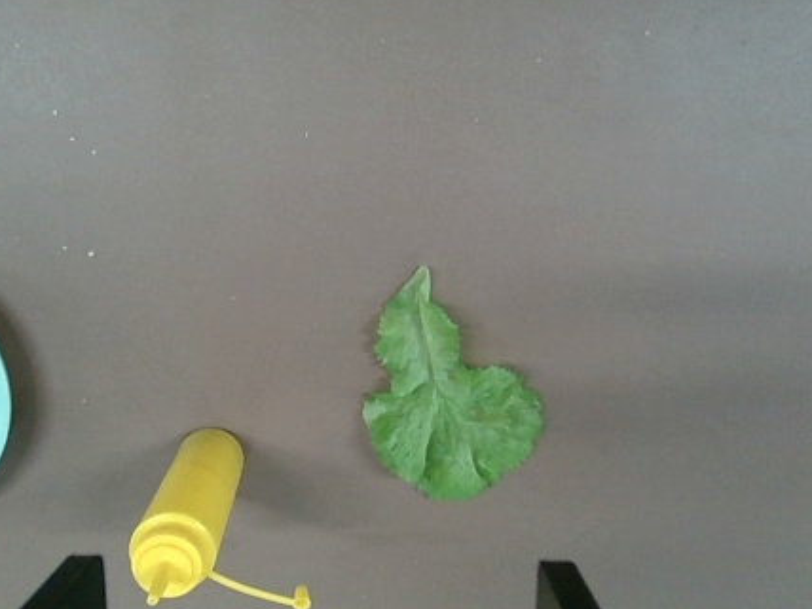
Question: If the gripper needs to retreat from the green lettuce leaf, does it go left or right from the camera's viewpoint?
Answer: Left

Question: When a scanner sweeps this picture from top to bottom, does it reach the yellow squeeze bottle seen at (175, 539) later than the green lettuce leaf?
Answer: Yes

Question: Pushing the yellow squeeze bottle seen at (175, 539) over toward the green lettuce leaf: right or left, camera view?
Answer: Right

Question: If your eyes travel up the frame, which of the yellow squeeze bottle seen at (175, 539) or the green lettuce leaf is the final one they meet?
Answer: The green lettuce leaf

